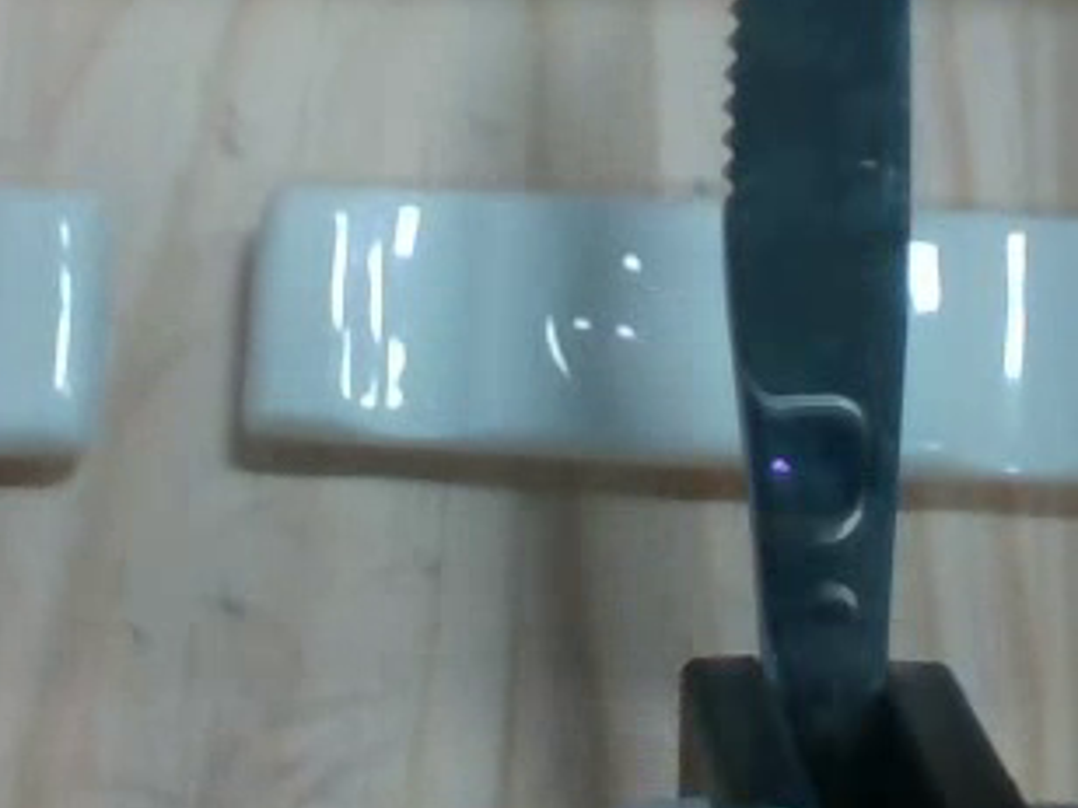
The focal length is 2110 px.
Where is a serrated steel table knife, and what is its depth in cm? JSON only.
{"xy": [831, 152], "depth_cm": 16.9}
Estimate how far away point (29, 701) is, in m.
0.260
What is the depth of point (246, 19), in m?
0.284
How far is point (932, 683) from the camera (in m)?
0.171
